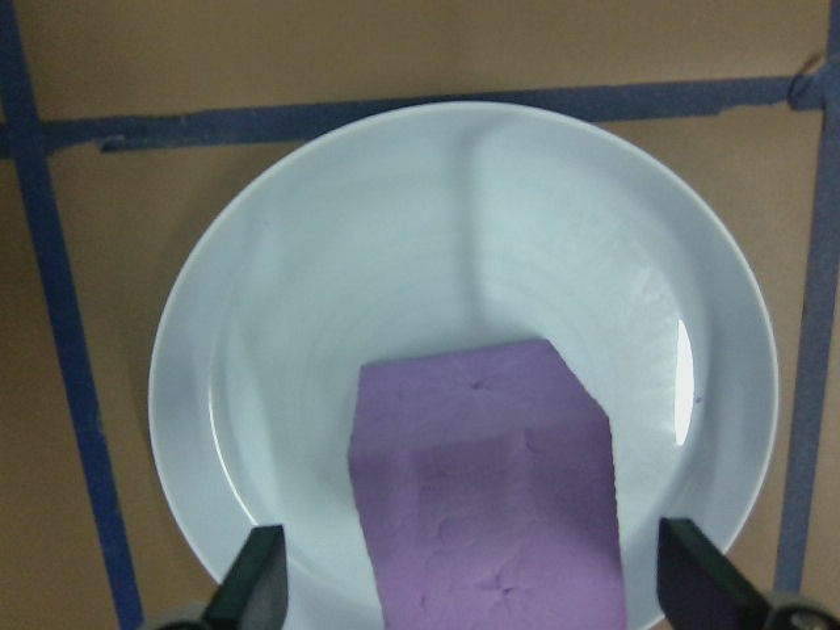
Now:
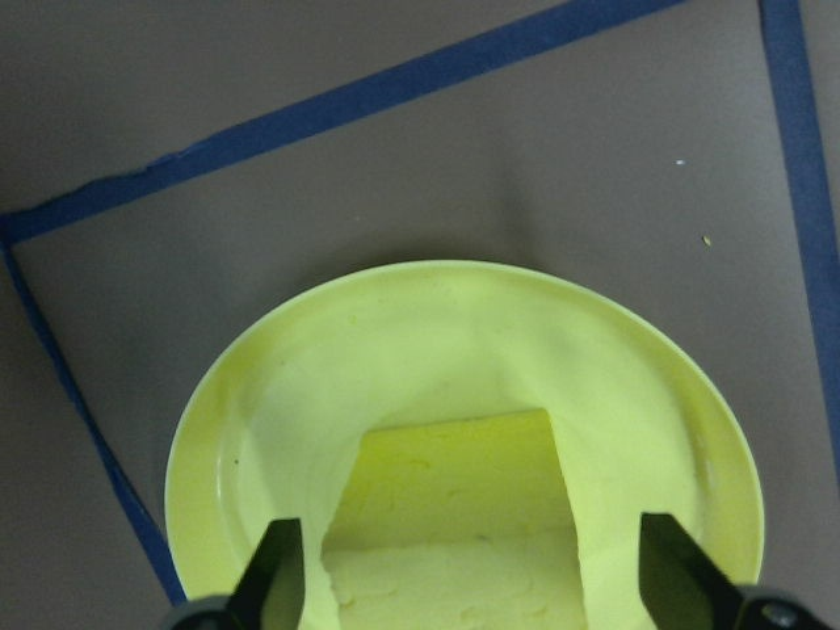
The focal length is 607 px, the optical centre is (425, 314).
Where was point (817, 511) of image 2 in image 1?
out of view
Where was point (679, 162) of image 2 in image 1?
out of view
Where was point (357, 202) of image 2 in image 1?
out of view
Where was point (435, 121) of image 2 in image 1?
out of view
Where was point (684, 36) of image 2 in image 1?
out of view
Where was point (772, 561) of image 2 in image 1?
out of view
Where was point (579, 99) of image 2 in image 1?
out of view
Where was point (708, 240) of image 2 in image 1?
out of view
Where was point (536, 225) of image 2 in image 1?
out of view
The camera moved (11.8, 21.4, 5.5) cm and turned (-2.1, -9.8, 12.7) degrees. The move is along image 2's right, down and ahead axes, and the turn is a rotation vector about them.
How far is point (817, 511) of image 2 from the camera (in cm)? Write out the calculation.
Match in image 1: out of view, so can't triangulate
Estimated depth ~ 20.3 cm
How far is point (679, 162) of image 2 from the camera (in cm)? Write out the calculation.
Match in image 1: out of view, so can't triangulate
Estimated depth ~ 17.5 cm
